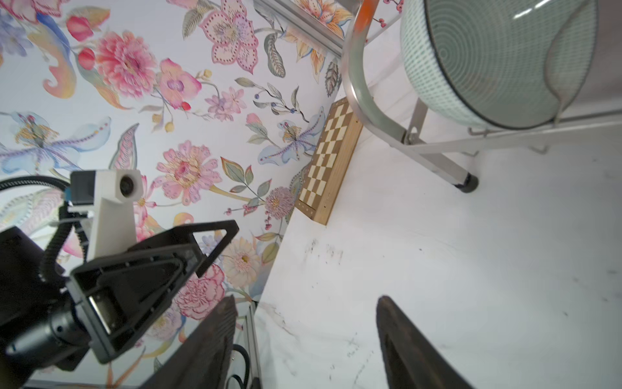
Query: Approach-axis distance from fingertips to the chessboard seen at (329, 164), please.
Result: Approx. 12.5 in
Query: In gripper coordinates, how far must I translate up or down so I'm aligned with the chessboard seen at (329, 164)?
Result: Down by 2.2 in
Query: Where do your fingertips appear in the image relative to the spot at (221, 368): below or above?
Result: Above
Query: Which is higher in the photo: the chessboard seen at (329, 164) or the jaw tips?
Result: The chessboard seen at (329, 164)
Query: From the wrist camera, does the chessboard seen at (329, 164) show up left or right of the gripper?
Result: Right
